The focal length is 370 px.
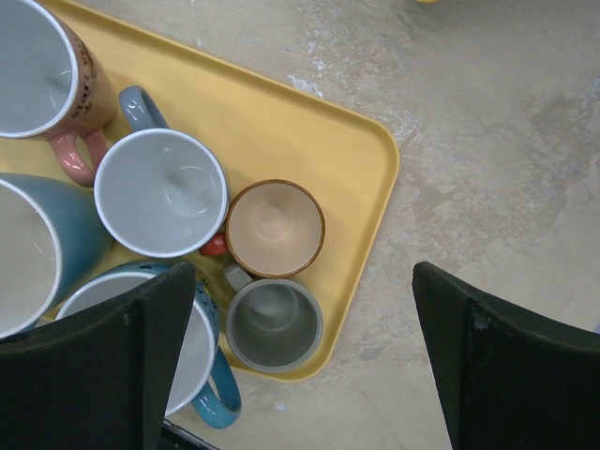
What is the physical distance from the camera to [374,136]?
291 millimetres

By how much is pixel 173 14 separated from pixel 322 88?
121 mm

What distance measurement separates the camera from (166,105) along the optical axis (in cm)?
27.0

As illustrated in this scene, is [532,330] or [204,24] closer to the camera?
[532,330]

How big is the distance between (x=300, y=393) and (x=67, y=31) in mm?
301

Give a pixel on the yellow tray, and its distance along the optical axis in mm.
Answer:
[360,141], 292 mm

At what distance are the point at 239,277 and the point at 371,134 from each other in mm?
151

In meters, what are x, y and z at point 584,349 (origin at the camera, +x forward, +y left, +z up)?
(0.060, -0.046, -0.020)

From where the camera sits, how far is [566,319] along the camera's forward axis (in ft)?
1.124

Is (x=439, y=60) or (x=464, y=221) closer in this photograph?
(x=439, y=60)

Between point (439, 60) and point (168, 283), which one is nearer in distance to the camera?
point (168, 283)

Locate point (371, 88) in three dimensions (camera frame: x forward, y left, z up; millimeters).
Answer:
(290, -52, 112)

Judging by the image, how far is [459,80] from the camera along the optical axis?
11.71 inches

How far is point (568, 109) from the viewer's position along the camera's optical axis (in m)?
0.313

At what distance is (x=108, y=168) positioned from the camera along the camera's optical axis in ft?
0.626

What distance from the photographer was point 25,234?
256mm

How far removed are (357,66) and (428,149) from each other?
8.8 centimetres

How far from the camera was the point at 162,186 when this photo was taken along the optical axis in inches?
10.21
